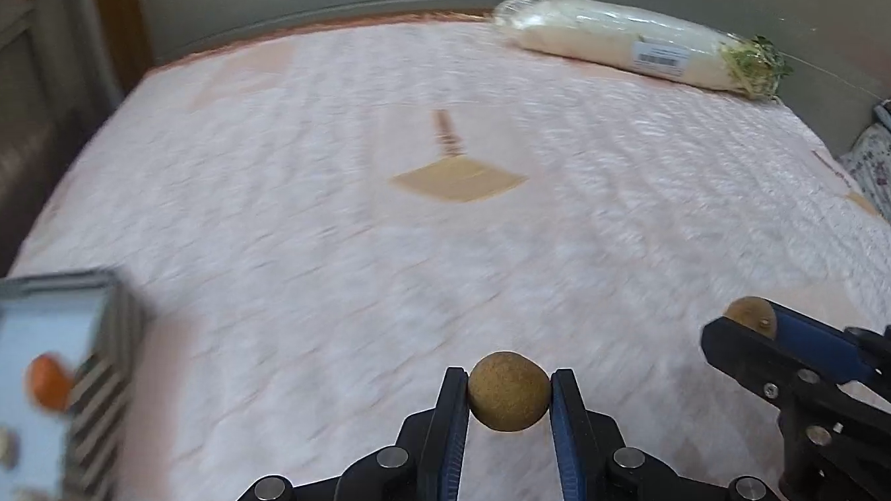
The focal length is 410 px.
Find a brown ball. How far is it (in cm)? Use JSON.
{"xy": [510, 392], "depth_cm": 11.1}
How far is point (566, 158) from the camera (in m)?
0.258
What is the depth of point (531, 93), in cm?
31.2
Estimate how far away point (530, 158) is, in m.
0.253
